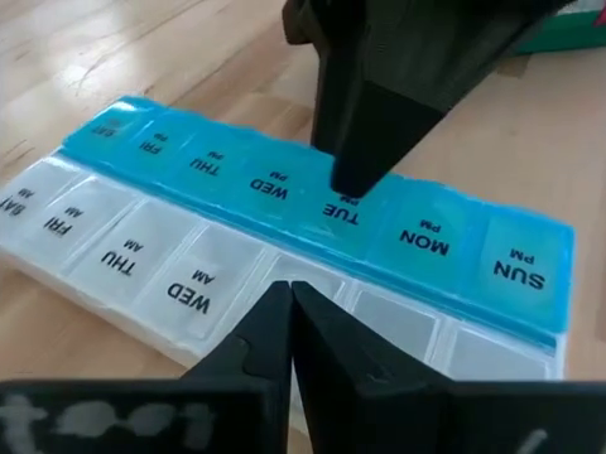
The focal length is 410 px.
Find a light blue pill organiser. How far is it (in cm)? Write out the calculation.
Position in the image: (213, 216)
Opposite edges: (8, 186), (563, 345)
Span in pixels = sqrt((563 - 8)^2 + (345 - 186)^2) = 577 px
Physical span: about 20.8 cm
Depth = focal length * physical span / span in pixels = 410 * 20.8 / 577 = 14.8 cm
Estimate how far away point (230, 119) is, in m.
0.205
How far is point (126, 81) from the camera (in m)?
0.234
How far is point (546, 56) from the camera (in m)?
0.220
